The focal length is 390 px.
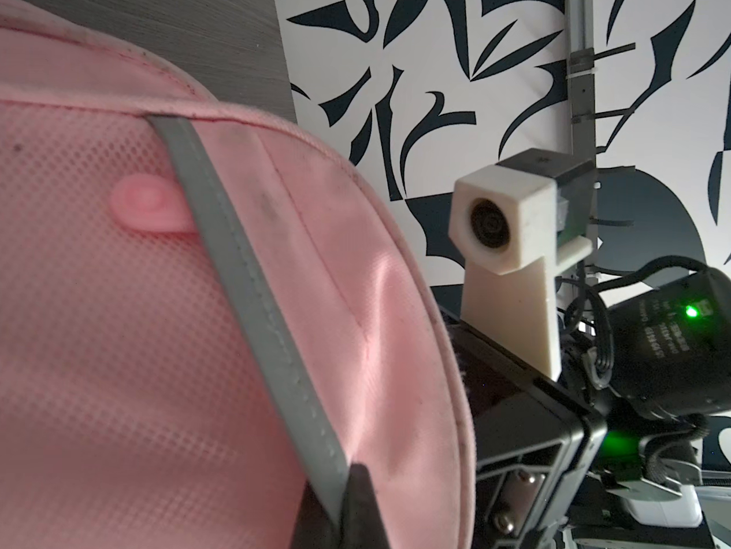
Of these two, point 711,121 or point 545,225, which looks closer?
point 545,225

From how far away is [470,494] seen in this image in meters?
0.11

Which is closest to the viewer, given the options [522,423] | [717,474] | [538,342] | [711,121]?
[522,423]

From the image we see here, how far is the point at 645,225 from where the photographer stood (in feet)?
2.16

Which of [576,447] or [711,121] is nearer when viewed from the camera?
[576,447]

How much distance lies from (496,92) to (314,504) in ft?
2.25

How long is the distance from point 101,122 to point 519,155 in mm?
139

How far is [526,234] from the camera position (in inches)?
5.43

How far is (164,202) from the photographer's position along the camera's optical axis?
79mm

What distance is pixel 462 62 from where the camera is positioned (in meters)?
0.64

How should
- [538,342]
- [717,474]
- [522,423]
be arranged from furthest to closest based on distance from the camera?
[717,474]
[538,342]
[522,423]

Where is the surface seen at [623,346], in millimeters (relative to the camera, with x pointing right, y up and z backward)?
(124, -32, -201)

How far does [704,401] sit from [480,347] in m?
0.10

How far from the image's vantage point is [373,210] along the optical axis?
10.0 centimetres

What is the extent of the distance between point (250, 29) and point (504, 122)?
420mm

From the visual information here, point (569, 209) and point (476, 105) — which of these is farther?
point (476, 105)

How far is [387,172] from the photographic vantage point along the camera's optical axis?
722mm

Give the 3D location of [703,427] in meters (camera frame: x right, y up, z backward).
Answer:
(0.162, -0.069, -0.203)

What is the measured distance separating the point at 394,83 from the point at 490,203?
1.968 feet

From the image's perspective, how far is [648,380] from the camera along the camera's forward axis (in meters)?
0.19

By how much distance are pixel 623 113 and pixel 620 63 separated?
0.08m

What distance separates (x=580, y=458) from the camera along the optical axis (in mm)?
146

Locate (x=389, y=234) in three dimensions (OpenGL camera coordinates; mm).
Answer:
(6, 10, -101)
